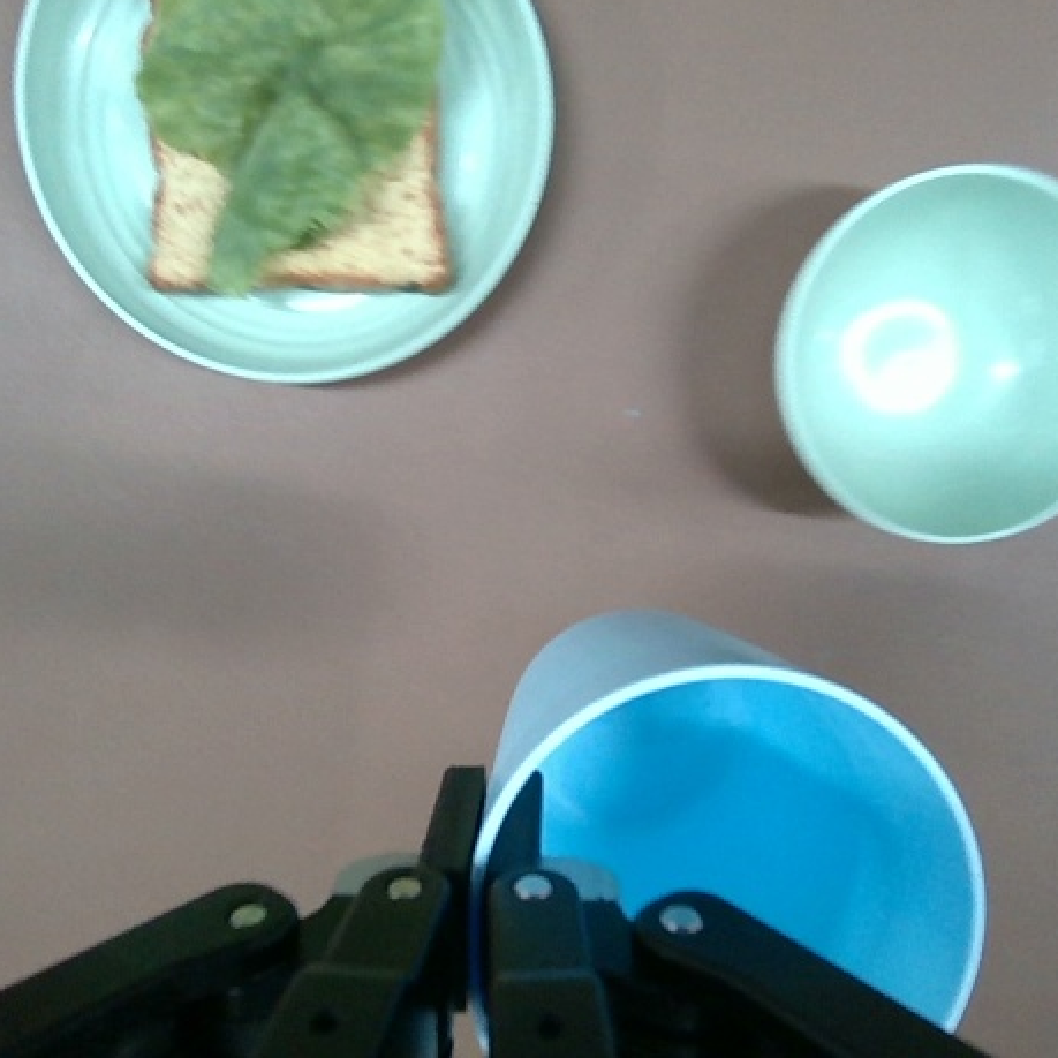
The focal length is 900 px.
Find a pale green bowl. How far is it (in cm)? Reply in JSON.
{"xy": [966, 342], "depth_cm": 36.2}
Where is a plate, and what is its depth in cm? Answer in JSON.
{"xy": [81, 123], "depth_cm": 34.0}
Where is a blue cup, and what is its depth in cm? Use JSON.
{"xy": [711, 768], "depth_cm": 20.7}
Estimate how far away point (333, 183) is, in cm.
32.0
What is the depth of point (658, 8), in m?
0.351
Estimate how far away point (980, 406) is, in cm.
36.4
